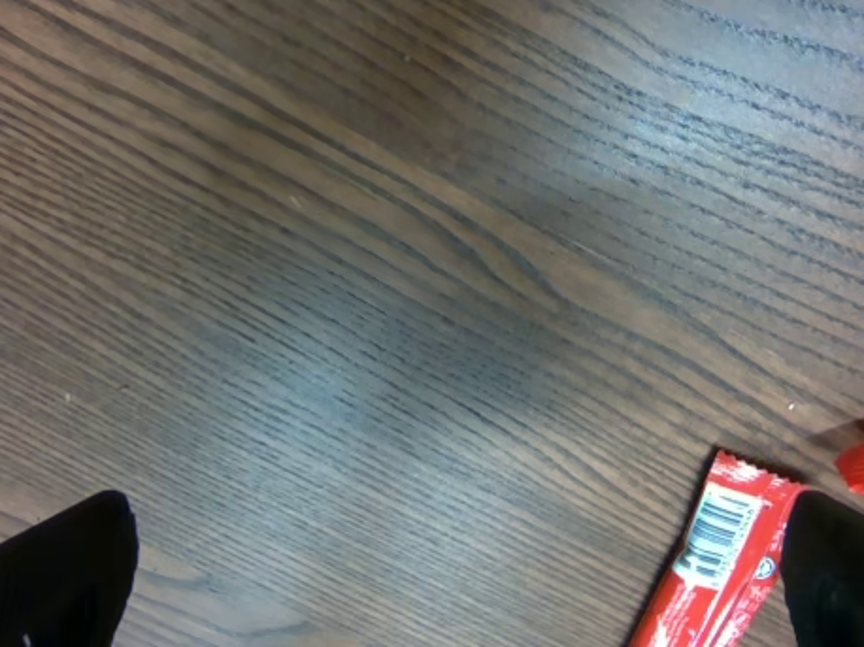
Operator: Is the gripper more to the left than the small barcode is?
Robot: yes
Operator: Gripper-frame vertical error to the thin red stick sachet at (721,578)?
Robot: down by 8.8 cm
Operator: What is the depth gap between the gripper fingertips and the small barcode, along the approach direction only?
Robot: around 6.9 cm
Operator: If the gripper moves 10 cm in the direction it points, is it still short of the thin red stick sachet at (721,578), or not?
Robot: no
